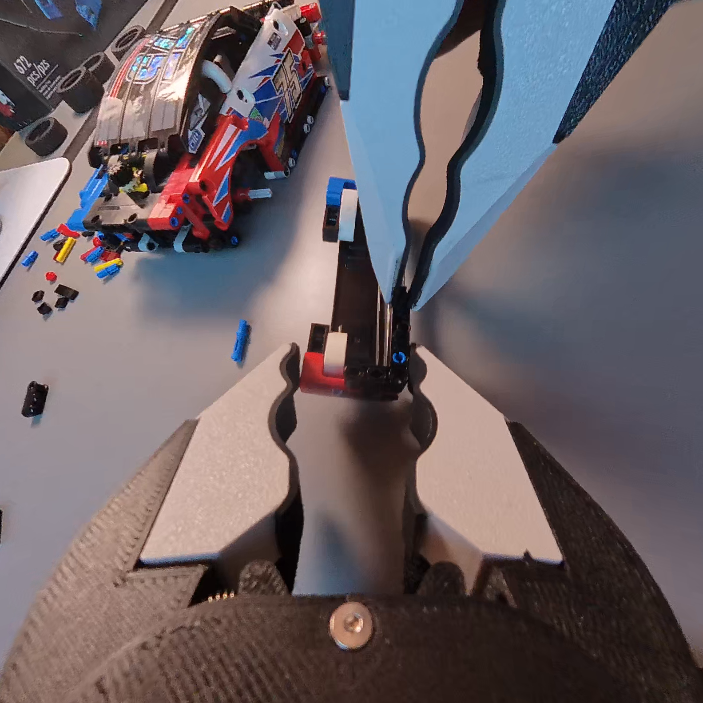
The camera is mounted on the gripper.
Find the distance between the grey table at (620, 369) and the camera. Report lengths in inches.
Maybe 5.3 inches.
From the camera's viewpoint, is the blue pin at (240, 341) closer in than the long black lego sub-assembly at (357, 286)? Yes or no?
no
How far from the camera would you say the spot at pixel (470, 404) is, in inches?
About 3.9 inches.
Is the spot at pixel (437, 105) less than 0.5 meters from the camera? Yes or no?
yes
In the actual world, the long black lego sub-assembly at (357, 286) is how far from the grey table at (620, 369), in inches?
About 4.3 inches.
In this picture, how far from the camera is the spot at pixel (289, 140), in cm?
The spot at pixel (289, 140) sits about 25.7 centimeters away.
